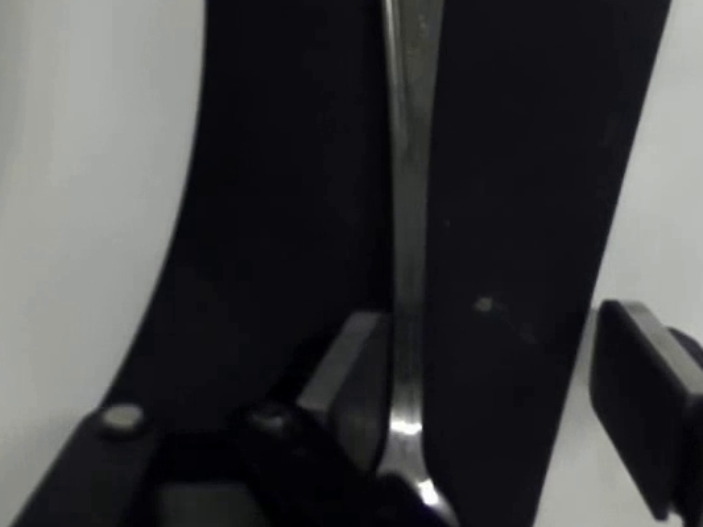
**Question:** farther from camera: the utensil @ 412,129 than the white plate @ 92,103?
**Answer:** Yes

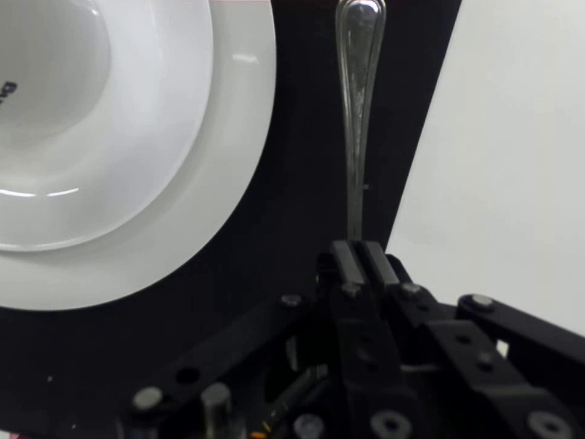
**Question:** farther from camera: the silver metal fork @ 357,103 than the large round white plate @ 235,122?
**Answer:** No

